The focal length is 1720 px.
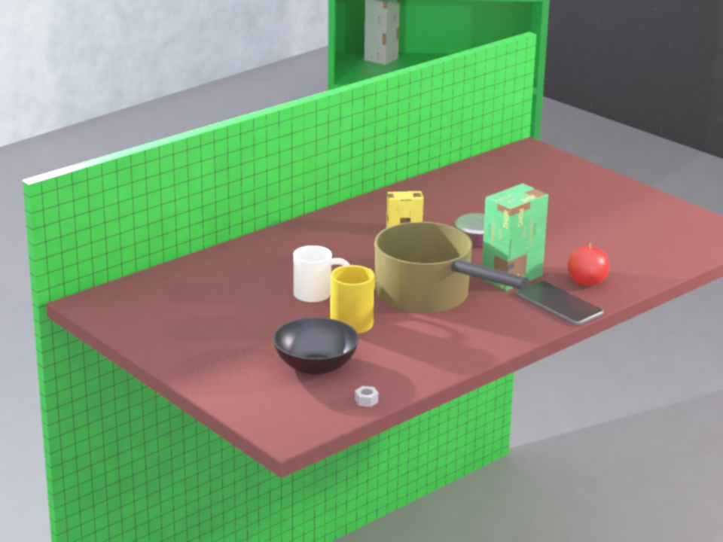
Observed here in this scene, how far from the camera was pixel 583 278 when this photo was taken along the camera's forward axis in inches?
119.76

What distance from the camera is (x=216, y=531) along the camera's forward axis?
3497 millimetres

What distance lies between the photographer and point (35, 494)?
389.5 centimetres

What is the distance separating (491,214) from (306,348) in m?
0.432

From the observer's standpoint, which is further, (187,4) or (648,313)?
(187,4)

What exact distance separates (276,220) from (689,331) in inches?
67.67

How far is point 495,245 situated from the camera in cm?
303.4

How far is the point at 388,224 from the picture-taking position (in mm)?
3240

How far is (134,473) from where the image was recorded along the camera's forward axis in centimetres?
328.4

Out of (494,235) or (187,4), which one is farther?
(187,4)

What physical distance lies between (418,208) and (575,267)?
1.134 ft

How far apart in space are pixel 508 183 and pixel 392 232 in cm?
48.8

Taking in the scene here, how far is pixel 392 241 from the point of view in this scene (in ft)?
10.077

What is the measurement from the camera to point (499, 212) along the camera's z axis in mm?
3001

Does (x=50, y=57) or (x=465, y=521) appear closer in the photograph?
(x=465, y=521)

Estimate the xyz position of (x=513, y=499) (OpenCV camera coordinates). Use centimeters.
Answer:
(34.6, 52.1, 391.0)

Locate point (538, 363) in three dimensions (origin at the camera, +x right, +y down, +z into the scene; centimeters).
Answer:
(46.0, 24.0, 446.8)
